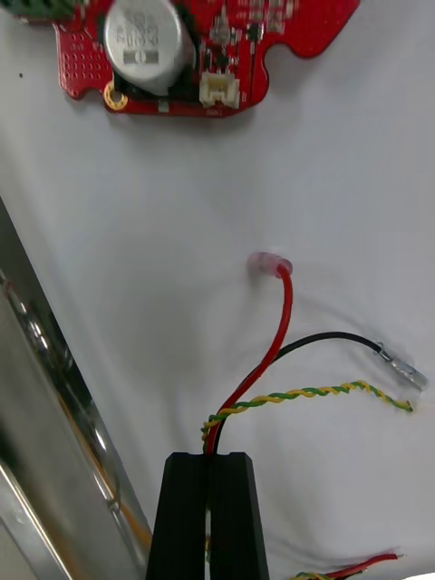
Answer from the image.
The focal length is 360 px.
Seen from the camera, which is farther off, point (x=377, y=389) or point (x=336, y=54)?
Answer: Point (x=377, y=389)
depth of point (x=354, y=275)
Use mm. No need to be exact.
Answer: 108 millimeters
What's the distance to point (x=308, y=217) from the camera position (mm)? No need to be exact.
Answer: 102 millimeters
